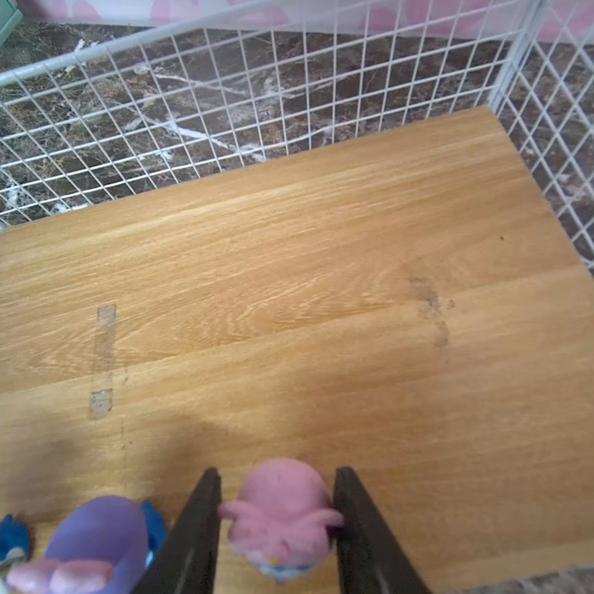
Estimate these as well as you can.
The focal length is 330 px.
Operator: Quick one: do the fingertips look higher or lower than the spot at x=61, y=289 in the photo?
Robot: The fingertips are lower in the photo.
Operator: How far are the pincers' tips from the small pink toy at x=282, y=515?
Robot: It's 0.8 centimeters.
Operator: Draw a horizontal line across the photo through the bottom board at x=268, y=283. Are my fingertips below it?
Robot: Yes.
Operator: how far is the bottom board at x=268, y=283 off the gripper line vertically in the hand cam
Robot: That's 2.2 centimeters up, gripper frame.
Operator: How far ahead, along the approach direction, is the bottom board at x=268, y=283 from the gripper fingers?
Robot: Something like 8.4 centimeters.
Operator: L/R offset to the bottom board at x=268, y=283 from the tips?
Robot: Looks like 0.5 centimeters to the left.
